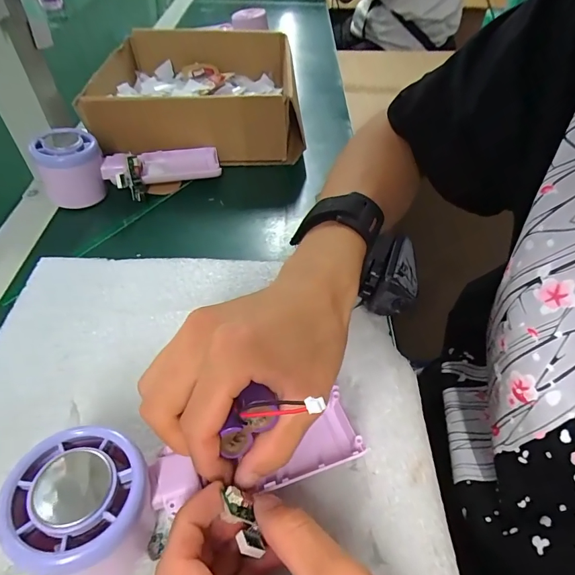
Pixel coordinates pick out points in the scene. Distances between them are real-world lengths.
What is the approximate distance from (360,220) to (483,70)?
0.125 m

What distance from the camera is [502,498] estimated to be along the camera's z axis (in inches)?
9.57

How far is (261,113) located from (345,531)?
355mm

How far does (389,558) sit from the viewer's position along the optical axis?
0.194 m

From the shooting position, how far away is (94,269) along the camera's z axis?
31.6 centimetres

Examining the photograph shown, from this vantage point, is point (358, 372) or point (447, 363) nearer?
point (358, 372)

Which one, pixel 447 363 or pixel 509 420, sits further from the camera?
pixel 447 363

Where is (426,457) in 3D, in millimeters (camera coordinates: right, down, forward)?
(78, 96, 226)

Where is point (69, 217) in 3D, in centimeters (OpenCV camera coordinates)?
(-20.5, -6.6, 37.8)

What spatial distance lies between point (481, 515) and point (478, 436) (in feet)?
0.191

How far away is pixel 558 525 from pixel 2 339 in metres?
0.354

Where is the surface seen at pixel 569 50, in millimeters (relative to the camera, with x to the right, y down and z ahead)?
(154, -129, 218)

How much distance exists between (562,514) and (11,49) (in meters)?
0.494

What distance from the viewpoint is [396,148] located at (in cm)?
35.2

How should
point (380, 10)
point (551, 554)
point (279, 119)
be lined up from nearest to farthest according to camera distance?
point (551, 554) < point (279, 119) < point (380, 10)

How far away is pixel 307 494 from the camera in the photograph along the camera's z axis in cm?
21.2

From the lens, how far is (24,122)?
0.372 metres

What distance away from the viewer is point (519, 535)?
22.3 cm

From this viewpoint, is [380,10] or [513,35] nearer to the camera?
[513,35]

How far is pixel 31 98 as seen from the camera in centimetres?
35.6

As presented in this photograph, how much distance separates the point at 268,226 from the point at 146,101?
163mm

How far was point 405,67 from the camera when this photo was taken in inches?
34.08

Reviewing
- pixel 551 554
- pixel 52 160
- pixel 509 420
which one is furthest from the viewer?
pixel 52 160
